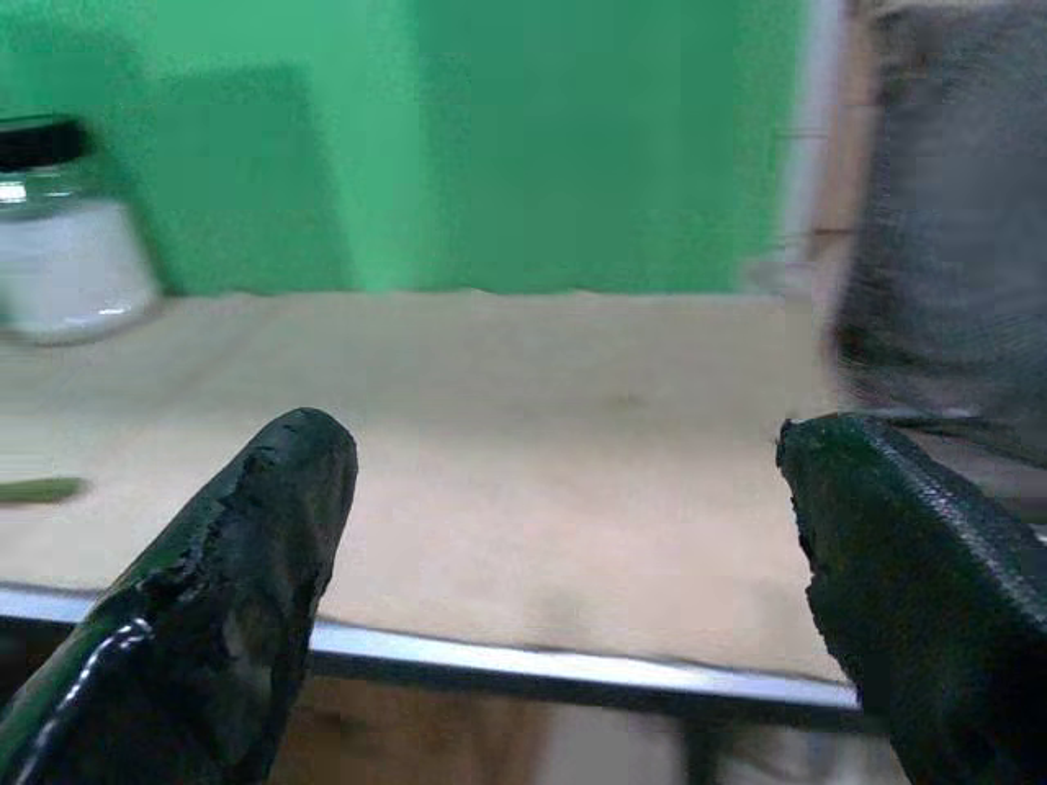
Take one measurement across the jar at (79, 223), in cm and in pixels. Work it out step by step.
Actual size ≈ 15.9 cm
Edge pixels: (79, 121), (79, 339)
Size in the image = 339 - 121 = 218 px
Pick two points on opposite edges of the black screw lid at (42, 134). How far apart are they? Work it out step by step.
Actual size ≈ 3.4 cm
Edge pixels: (41, 117), (45, 166)
Size in the image = √((45 - 41)² + (166 - 117)²) = 49 px
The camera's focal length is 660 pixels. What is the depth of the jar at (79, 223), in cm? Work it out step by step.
Depth = focal length × actual size / size in the image = 660 × 15.9 / 218 = 48.1 cm
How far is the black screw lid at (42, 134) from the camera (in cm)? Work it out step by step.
Depth = focal length × actual size / size in the image = 660 × 3.4 / 49 = 45.8 cm
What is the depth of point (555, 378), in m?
0.405
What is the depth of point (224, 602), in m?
0.062
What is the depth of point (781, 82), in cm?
40.0
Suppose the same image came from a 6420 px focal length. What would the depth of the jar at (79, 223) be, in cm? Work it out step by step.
Depth = focal length × actual size / size in the image = 6420 × 15.9 / 218 = 468.2 cm
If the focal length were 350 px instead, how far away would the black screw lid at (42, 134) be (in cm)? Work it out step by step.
Depth = focal length × actual size / size in the image = 350 × 3.4 / 49 = 24.3 cm
